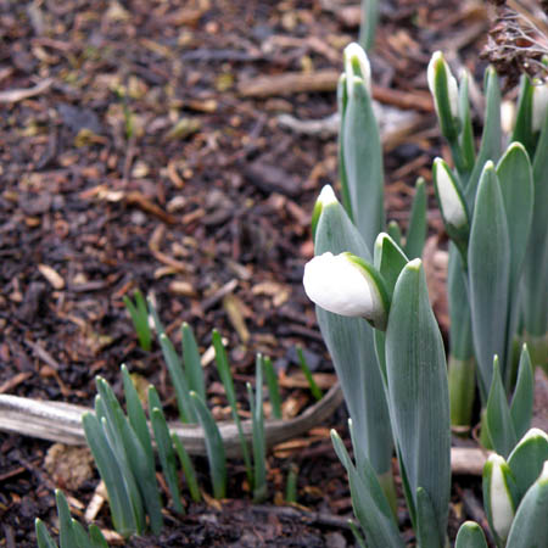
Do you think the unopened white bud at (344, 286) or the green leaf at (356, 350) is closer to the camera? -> Should be the unopened white bud.
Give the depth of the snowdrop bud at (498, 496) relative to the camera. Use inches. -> 11.1 inches.
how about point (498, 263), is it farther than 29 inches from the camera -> no
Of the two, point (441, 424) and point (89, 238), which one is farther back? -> Point (89, 238) is more distant.
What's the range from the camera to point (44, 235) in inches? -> About 18.3 inches from the camera.
